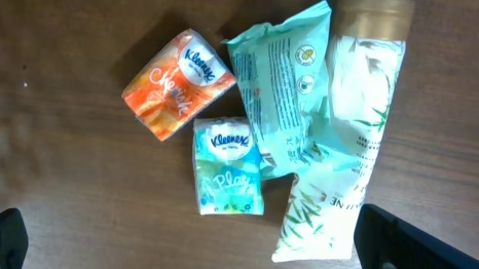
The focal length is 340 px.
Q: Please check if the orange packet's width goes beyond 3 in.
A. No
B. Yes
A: A
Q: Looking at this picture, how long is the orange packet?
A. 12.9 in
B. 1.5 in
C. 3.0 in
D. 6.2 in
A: C
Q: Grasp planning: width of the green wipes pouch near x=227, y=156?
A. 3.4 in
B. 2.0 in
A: B
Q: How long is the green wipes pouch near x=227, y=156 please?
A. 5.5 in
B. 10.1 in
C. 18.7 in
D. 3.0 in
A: D
